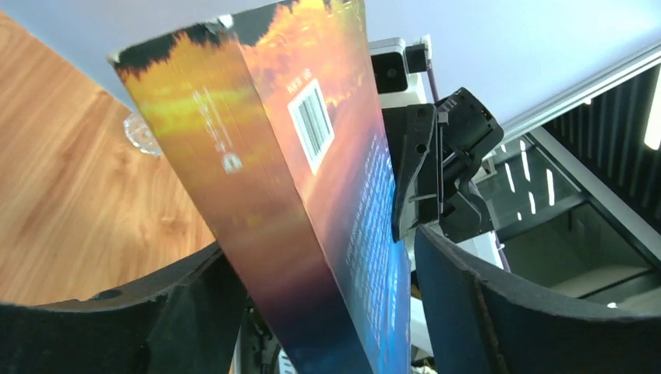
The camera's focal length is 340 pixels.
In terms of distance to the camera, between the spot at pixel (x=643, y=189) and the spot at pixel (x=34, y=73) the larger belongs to the spot at pixel (x=643, y=189).
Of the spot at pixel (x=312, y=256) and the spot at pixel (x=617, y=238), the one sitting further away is the spot at pixel (x=617, y=238).
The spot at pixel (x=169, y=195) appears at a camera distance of 47.3 cm.
